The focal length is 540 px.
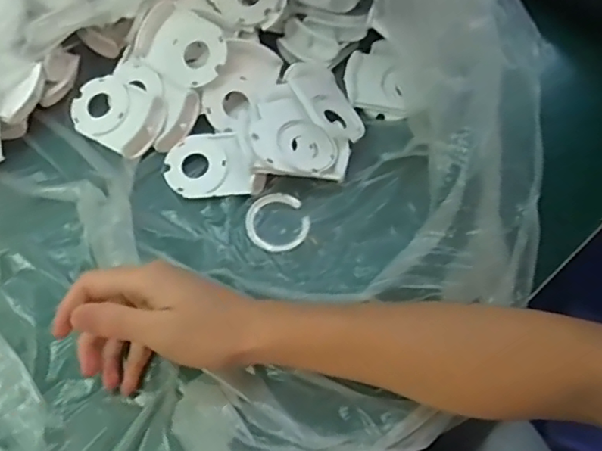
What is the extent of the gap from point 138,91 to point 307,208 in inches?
7.07

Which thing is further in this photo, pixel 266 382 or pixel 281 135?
pixel 281 135

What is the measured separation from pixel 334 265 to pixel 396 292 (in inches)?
2.19

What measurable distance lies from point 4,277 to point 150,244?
0.104 meters

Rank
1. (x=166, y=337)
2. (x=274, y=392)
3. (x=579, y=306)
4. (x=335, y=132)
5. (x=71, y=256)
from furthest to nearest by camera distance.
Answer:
(x=579, y=306), (x=335, y=132), (x=71, y=256), (x=274, y=392), (x=166, y=337)

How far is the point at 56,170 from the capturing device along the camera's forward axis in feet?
1.467

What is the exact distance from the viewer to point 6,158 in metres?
0.450

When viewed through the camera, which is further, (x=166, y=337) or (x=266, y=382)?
(x=266, y=382)

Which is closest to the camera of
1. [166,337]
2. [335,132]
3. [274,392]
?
[166,337]

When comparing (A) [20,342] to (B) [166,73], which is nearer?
(A) [20,342]

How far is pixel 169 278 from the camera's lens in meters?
0.353

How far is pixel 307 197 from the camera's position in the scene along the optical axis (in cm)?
45.0

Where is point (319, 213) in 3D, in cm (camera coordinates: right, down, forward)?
(1.5, -1.0, 44.2)

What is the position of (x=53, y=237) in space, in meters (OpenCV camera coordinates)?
(-0.197, 0.009, 0.420)

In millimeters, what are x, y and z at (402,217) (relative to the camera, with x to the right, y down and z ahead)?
(83, -7, 448)

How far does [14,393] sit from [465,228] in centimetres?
32.4

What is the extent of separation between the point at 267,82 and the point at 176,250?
169mm

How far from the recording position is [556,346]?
0.357 m

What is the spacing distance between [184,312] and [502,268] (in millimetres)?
239

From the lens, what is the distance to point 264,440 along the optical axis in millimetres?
346

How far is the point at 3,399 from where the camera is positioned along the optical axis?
1.139 feet

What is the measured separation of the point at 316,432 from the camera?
36.0 cm

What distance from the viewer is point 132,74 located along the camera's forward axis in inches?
18.36
